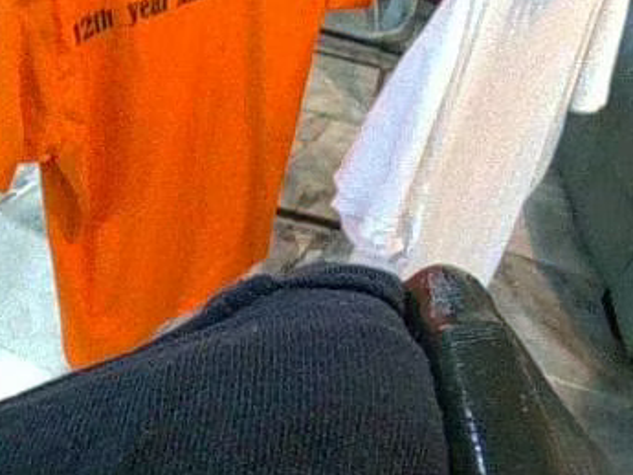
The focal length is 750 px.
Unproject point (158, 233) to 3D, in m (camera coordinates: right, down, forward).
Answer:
(-0.180, -0.003, 0.852)

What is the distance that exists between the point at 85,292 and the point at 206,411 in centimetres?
81.4

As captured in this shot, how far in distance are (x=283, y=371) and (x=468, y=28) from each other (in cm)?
56.3

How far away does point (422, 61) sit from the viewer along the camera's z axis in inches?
23.69

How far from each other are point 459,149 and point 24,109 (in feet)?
1.273

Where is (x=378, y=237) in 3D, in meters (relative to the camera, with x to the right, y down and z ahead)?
(0.058, 0.001, 0.687)

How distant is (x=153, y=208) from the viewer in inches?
32.54

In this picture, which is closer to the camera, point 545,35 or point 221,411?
point 221,411

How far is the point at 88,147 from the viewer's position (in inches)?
28.17

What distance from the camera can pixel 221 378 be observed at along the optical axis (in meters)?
0.065

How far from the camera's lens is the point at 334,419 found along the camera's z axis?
0.060 metres

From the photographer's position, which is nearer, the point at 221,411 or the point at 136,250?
the point at 221,411

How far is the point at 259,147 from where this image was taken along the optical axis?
89.7 centimetres

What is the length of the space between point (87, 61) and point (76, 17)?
4.2cm

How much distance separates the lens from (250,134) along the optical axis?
87.5cm

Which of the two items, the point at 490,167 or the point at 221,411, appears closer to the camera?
the point at 221,411

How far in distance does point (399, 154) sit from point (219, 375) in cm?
58.6

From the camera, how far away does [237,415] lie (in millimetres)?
62

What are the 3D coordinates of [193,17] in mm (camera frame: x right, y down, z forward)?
(-119, -211, 728)

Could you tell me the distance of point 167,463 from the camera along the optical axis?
0.061m

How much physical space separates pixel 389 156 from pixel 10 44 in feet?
1.055
